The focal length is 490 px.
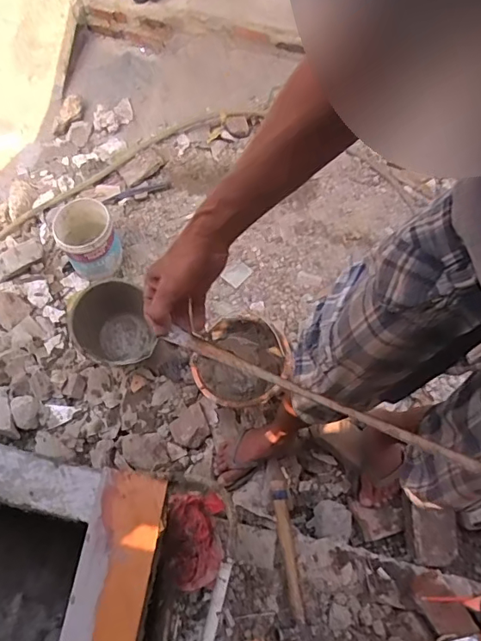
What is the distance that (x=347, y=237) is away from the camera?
159.8cm

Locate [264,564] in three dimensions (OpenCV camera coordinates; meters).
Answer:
(0.041, 0.561, 1.093)

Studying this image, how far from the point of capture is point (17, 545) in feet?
3.121

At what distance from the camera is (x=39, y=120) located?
5.980 ft

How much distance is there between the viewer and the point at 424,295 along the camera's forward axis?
621mm

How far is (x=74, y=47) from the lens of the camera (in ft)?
6.027

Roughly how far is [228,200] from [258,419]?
91.0 cm

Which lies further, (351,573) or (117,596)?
(351,573)

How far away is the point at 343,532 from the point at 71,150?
1501 millimetres

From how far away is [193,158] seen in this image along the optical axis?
1692mm

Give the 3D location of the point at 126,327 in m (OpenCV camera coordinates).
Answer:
(-0.351, 0.026, 1.401)

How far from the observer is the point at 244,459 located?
1219 millimetres

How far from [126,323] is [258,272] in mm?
428

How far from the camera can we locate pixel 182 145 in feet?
5.645

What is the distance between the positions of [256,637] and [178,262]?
0.882 m

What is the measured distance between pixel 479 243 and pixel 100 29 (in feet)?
6.099

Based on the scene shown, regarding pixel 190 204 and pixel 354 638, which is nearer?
pixel 354 638

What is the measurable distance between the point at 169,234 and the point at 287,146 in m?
1.063

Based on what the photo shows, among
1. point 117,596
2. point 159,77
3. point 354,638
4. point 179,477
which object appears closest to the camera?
point 117,596

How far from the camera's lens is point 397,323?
0.669m

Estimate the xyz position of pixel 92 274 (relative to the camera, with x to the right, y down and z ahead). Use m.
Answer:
(-0.471, -0.137, 1.451)

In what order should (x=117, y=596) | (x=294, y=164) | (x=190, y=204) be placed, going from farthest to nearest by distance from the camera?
1. (x=190, y=204)
2. (x=117, y=596)
3. (x=294, y=164)

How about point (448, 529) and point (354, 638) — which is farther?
point (448, 529)
